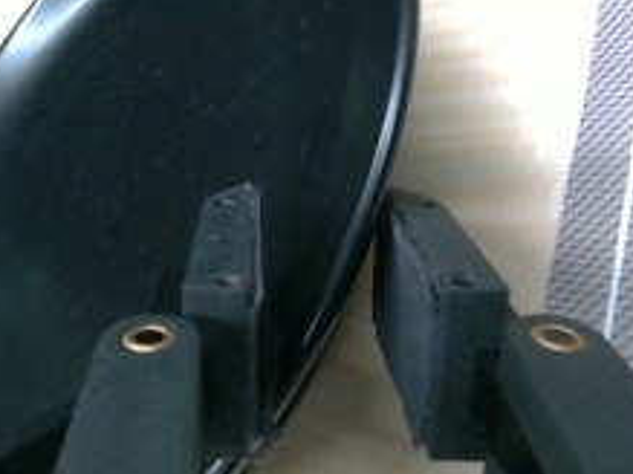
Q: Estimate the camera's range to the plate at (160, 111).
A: 19.3 cm.
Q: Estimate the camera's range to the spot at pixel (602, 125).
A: 14.3 cm.
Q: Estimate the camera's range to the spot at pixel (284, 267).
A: 11.0 cm.
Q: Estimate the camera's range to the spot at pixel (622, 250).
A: 13.1 cm.
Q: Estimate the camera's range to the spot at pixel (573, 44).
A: 15.4 cm.
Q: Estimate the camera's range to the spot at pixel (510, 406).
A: 7.0 cm.
